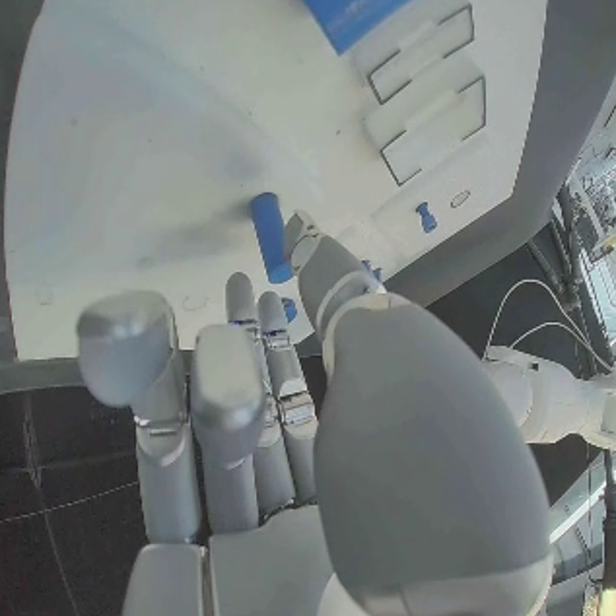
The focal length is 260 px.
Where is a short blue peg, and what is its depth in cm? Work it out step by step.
Position in the image: (269, 238)
Edges: (261, 195), (281, 282)
Apparent size = sqrt((281 - 261)^2 + (282 - 195)^2) = 89 px
Real size: about 4.4 cm
Depth = focal length * real size / apparent size = 260 * 4.4 / 89 = 12.9 cm
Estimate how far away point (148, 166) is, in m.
0.091
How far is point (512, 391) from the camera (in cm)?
31.0
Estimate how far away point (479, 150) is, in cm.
18.6
